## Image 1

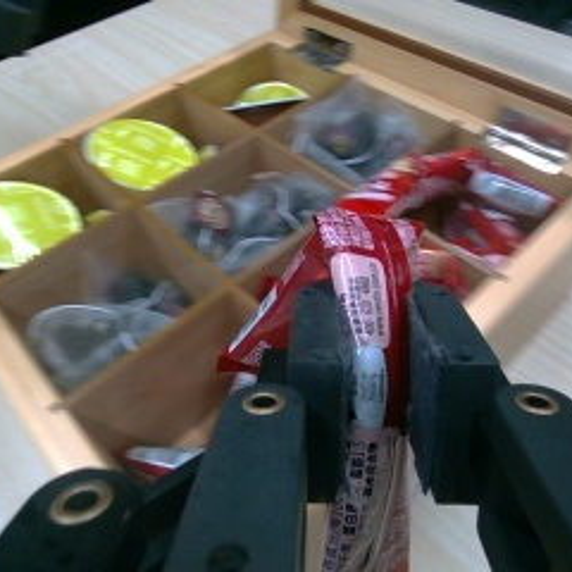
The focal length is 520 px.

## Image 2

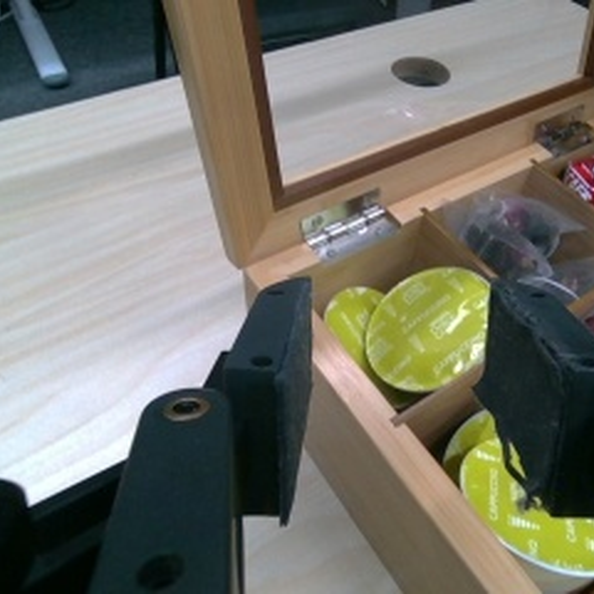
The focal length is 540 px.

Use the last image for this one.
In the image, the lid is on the right.
